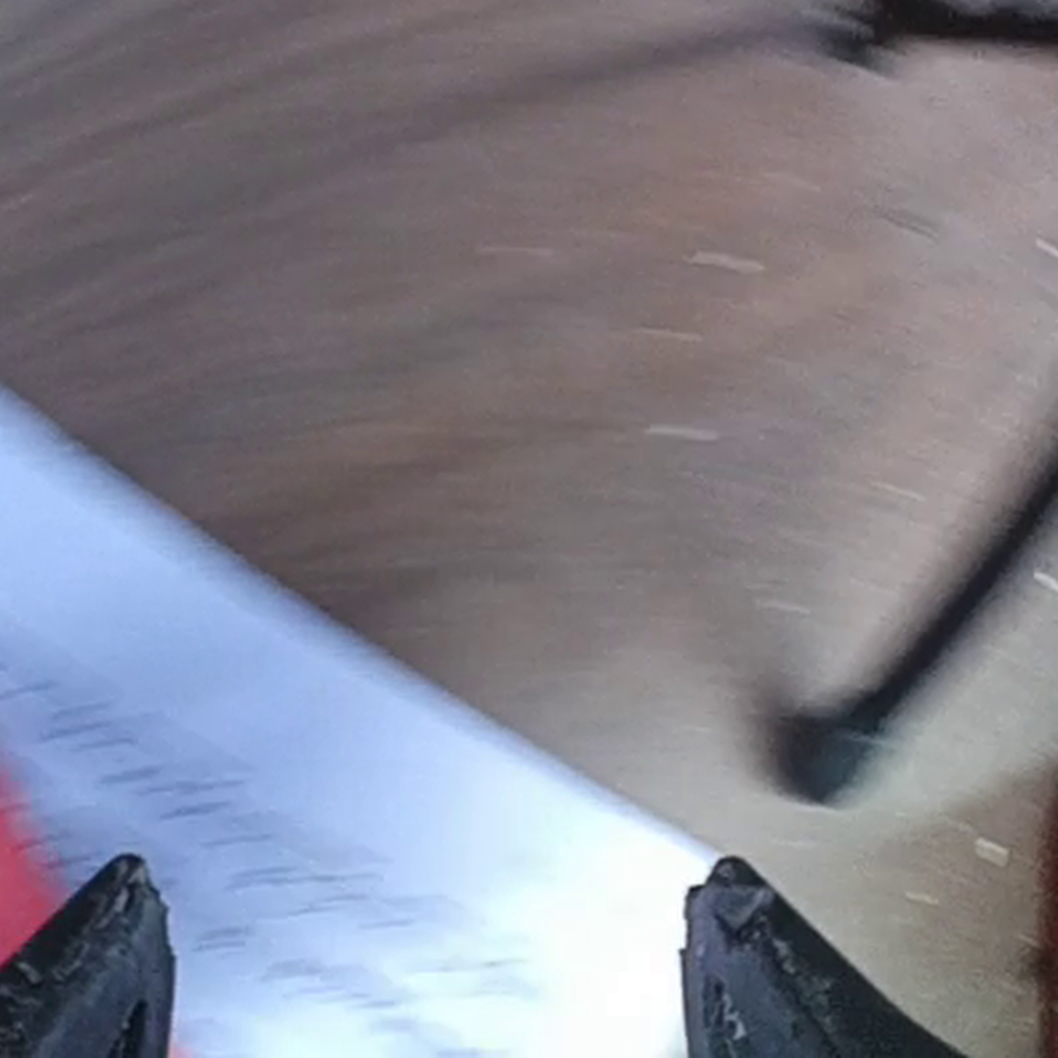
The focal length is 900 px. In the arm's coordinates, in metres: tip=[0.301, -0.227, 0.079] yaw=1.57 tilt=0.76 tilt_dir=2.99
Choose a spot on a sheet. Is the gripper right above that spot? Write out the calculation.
Sheet: at (390, 883)
Going straight down, the gripper lands at: (373, 842)
Error right in the image ≈ 0.004 m
Error up in the image ≈ -0.008 m
Image right, in the arm's axes = (cos(yaw), sin(yaw)) = (cos(1.57), sin(1.57)) = (0.001, 1.000)
Image up, in the arm's axes = (-sin(yaw), cos(yaw)) = (-1.000, 0.001)
Move = error right × image right + error up × image up = 0.004 × (0.001, 1.000) + (-0.008) × (-1.000, 0.001) = (0.008, 0.004) m
New position = tip + move = (0.301, -0.227) + (0.008, 0.004) = (0.309, -0.223) m
Length of the move = √(0.008² + 0.004²) = 0.009 m
Lined up (within 0.02 m)? 0.009 < 0.02, so yes
